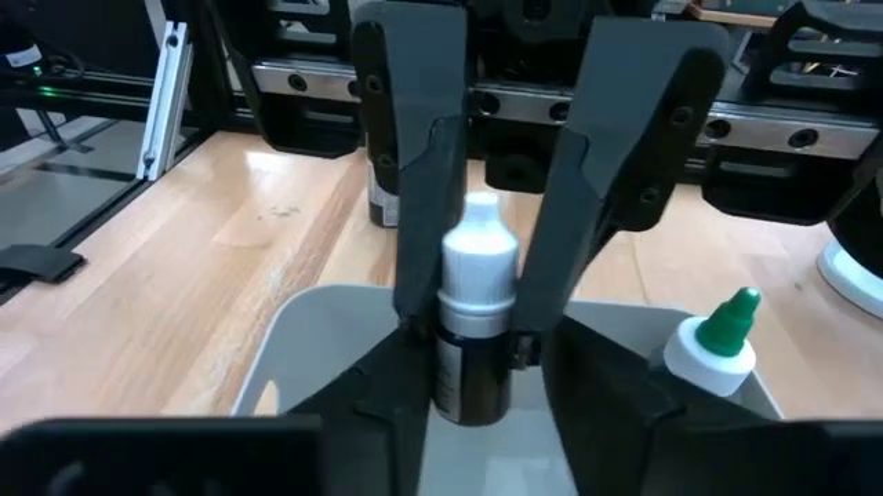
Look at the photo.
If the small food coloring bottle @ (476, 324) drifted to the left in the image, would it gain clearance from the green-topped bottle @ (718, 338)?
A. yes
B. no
A
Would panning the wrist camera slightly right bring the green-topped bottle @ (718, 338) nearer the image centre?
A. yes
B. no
A
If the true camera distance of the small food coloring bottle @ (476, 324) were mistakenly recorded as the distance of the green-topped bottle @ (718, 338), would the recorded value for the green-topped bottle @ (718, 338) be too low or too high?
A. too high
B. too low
B
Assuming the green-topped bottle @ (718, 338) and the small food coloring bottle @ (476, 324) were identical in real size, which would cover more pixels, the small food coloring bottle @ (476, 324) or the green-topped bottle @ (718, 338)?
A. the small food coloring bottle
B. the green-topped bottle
A
